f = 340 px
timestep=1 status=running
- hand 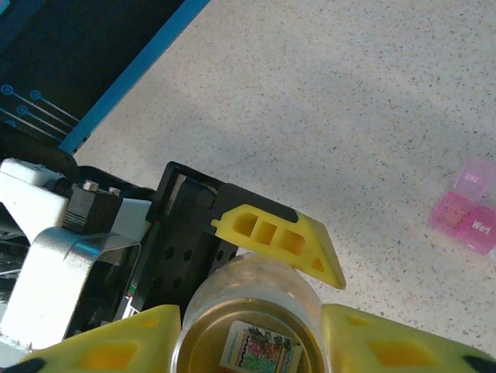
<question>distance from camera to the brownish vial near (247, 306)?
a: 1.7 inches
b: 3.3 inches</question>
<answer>b</answer>
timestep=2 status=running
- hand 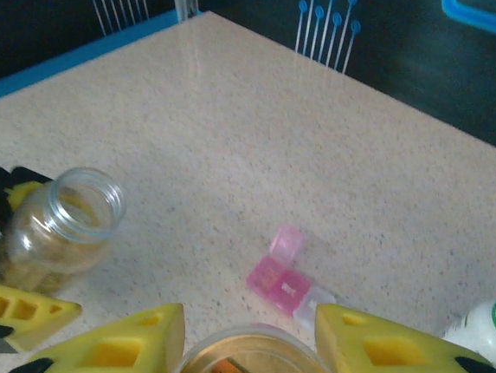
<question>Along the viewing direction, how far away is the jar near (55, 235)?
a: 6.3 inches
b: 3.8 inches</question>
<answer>a</answer>
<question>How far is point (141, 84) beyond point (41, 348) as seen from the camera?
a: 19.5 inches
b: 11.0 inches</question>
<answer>b</answer>
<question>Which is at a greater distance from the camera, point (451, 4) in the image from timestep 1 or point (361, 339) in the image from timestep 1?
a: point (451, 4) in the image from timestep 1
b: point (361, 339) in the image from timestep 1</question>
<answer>a</answer>
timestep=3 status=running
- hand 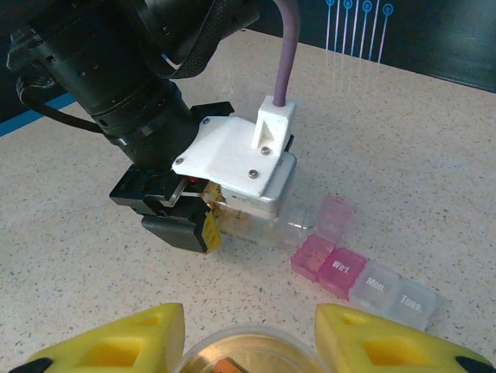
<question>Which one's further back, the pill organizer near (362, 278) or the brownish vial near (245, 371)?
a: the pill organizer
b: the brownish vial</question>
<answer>a</answer>
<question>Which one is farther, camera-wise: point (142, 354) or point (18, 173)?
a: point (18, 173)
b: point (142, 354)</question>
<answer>a</answer>
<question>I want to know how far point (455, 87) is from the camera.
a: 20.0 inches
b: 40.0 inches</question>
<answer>a</answer>
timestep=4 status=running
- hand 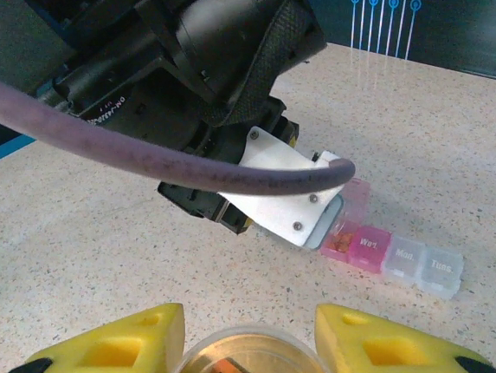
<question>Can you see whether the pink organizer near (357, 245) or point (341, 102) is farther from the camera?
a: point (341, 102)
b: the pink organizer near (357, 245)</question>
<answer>a</answer>
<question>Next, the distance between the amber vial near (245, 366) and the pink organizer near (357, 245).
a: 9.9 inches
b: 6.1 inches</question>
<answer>a</answer>
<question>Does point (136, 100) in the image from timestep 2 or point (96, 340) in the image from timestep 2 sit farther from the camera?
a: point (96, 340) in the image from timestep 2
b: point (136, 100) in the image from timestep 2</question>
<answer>b</answer>
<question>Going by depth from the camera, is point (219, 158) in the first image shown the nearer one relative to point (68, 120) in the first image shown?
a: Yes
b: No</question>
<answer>a</answer>
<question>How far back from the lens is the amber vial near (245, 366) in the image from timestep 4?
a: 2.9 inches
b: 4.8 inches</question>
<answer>a</answer>
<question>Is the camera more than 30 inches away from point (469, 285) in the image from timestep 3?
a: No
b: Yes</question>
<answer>a</answer>
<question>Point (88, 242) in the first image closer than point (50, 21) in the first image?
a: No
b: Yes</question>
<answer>b</answer>
